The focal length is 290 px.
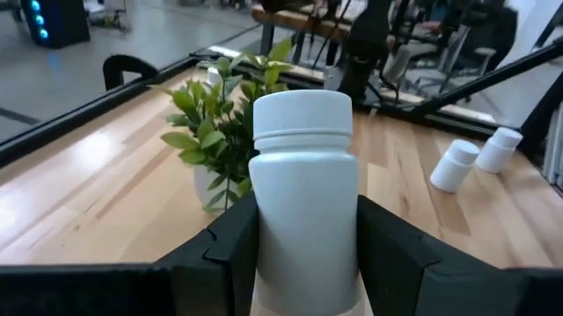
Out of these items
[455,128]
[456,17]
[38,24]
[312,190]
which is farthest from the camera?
[38,24]

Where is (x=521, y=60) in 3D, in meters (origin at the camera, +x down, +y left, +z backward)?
(-0.180, -0.425, -0.504)

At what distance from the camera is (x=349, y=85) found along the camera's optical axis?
1.958 feet

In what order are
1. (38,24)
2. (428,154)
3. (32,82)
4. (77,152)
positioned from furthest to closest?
1. (38,24)
2. (32,82)
3. (428,154)
4. (77,152)

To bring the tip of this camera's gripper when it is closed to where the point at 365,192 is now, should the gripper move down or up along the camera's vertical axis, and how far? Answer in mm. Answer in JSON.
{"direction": "down", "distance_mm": 25}

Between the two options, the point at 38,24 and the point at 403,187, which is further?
the point at 38,24

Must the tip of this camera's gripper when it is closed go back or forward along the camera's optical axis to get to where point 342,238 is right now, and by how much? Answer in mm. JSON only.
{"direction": "back", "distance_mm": 20}

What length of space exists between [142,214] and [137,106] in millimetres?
243

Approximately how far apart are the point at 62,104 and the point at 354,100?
7.462 ft

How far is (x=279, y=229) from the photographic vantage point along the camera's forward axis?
0.090 meters

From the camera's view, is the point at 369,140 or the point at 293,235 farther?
the point at 369,140

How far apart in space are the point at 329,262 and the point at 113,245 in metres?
0.249

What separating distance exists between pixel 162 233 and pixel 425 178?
374 mm

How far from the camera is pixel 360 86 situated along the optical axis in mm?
594

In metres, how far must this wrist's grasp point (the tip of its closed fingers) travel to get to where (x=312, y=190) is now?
0.024

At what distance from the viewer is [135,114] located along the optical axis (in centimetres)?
44.9

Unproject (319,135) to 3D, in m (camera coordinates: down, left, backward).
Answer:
(-0.008, -0.011, -0.090)

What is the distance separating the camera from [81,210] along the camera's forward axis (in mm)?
287

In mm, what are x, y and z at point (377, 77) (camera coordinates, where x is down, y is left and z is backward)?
(-184, -210, -631)

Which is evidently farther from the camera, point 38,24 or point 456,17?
point 38,24

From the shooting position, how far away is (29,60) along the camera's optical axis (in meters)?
2.527

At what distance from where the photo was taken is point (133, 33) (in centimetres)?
346.4

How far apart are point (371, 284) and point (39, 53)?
364.9 centimetres

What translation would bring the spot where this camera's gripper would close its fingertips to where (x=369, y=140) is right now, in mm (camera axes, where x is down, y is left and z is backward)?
(-55, -141, -393)

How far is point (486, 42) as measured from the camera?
8.300ft

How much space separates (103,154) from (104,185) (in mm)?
62

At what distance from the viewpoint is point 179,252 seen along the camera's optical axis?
0.063 m
